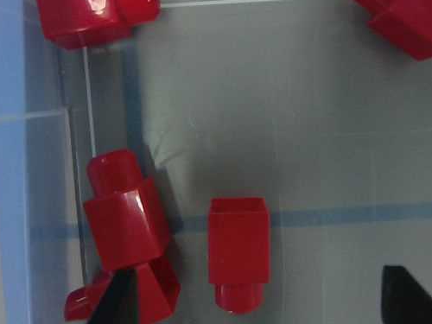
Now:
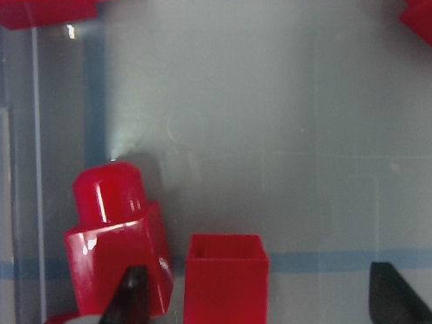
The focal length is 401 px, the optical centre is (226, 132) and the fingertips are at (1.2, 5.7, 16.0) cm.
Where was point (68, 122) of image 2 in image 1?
[114, 117]
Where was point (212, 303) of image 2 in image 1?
[229, 244]
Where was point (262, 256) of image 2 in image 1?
[264, 210]
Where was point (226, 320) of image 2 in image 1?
[241, 256]
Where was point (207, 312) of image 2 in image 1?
[226, 250]
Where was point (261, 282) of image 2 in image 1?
[264, 228]
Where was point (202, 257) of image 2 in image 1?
[220, 212]
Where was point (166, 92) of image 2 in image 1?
[187, 90]
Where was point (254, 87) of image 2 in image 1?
[255, 84]
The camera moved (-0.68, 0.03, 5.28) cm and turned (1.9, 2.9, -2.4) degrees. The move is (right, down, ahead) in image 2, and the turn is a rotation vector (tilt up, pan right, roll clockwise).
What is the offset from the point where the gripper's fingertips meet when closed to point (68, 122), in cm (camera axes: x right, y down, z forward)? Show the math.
Same point in image 1: (114, 117)
Lens distortion: small
Without the rotation = (114, 117) rotated by (-1.9, -2.9, 2.4) degrees = (92, 125)
Shift in x = 92 - 68 = 24 px
Pixels from centre = 92 - 226 = -134 px
Depth = (focal length × move right - pixels from centre × move ahead) / shift = (401 × (-0.68) - (-134) × 5.28) / 24 = (-272.68 - (-707.52)) / 24 = 434.84 / 24 = 18.1 cm
Right of the camera = (x - centre x) × depth / focal length = (68 - 226) × 18.1 / 401 = -7.1 cm
Down from the camera = (y - centre y) × depth / focal length = (122 - 132) × 18.1 / 401 = -0.5 cm
From the fingertips = (right, down, depth) - fingertips = (-7.1, -0.5, 18.1) - (1.2, 5.7, 16.0) = (-8.3, -6.2, 2.1) cm
If I closed now, would that point be between the fingertips? no
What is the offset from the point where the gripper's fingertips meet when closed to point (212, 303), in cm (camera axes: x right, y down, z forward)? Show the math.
Same point in image 1: (229, 244)
Lens distortion: small
Without the rotation = (229, 244) rotated by (-1.9, -2.9, 2.4) degrees = (204, 258)
Shift in y = 258 - 303 = -45 px
Pixels from centre = 258 - 132 = 126 px
Depth = (focal length × move down - pixels from centre × move ahead) / shift = (401 × 0.03 - 126 × 5.28) / (-45) = (12.03 - 665.28) / (-45) = -653.25 / (-45) = 14.5 cm
Right of the camera = (x - centre x) × depth / focal length = (212 - 226) × 14.5 / 401 = -0.5 cm
Down from the camera = (y - centre y) × depth / focal length = (303 - 132) × 14.5 / 401 = 6.2 cm
From the fingertips = (right, down, depth) - fingertips = (-0.5, 6.2, 14.5) - (1.2, 5.7, 16.0) = (-1.7, 0.5, -1.5) cm
If I closed now, would that point be between the fingertips? yes
